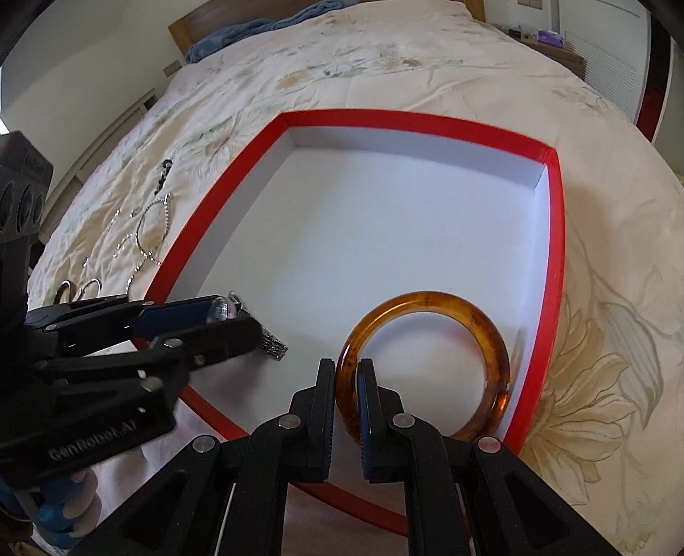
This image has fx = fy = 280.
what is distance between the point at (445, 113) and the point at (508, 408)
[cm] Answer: 23.1 cm
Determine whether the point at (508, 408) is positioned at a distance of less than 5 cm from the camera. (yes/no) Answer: no
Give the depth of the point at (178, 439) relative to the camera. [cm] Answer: 12.4 cm
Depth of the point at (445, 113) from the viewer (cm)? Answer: 20.4 cm
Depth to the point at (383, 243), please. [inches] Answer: 6.3 in
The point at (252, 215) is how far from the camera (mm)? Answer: 202 mm
